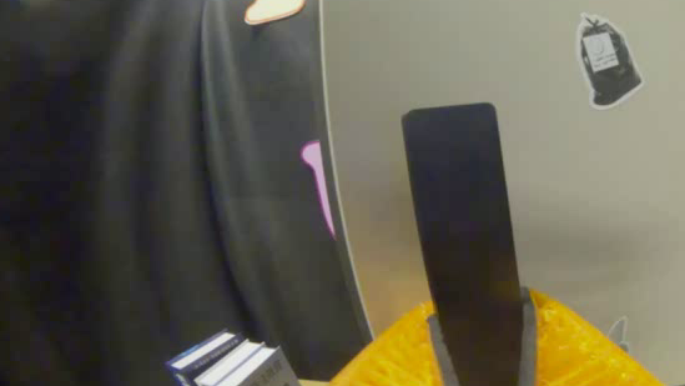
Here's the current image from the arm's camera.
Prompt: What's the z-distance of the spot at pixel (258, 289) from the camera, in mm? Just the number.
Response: 864

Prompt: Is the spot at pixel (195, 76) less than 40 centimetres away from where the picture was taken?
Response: No.

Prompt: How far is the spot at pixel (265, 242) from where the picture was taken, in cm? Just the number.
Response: 86.2

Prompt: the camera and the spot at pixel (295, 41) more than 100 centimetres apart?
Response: No.

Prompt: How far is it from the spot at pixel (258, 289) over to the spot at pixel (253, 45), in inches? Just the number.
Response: 23.6

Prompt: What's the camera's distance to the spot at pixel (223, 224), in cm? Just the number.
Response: 87.6

